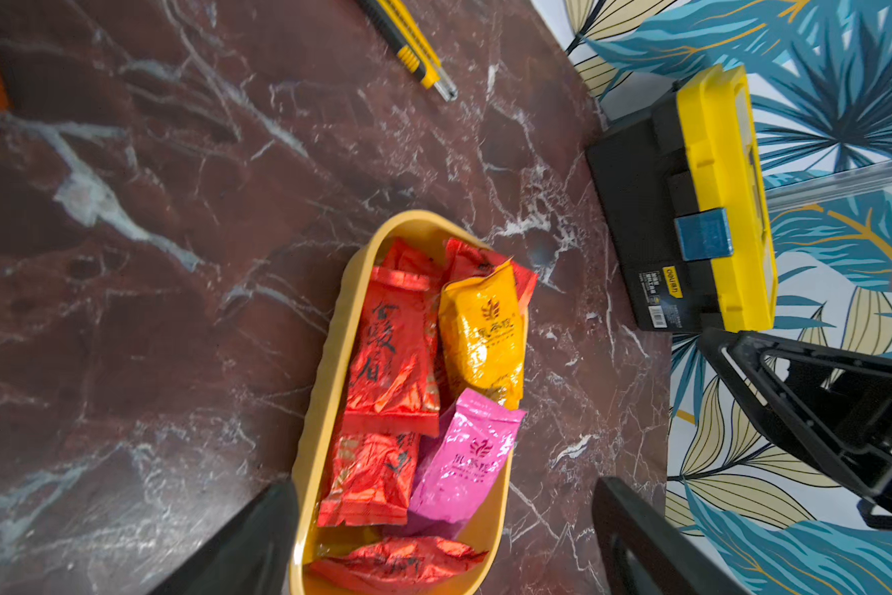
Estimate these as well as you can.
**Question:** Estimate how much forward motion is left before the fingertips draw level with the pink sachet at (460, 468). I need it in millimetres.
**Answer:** About 86 millimetres.

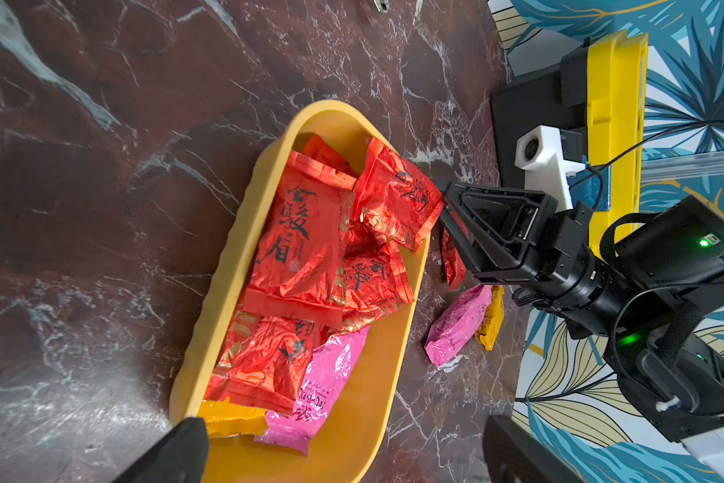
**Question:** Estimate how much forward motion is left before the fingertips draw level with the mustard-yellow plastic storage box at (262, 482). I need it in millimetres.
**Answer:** About 47 millimetres.

